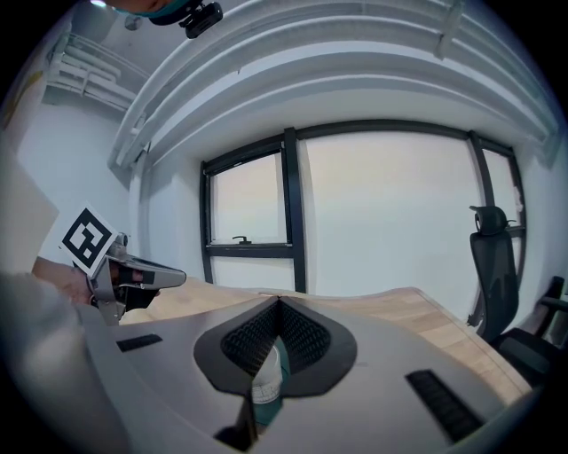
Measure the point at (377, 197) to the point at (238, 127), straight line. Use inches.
roughly 40.3 inches
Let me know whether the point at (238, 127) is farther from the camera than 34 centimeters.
yes
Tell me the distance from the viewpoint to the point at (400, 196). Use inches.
roughly 27.0 inches
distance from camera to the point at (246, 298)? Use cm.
roughly 55.2 centimeters
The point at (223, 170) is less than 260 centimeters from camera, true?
yes
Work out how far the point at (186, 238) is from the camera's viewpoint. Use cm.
roughly 96.0 centimeters
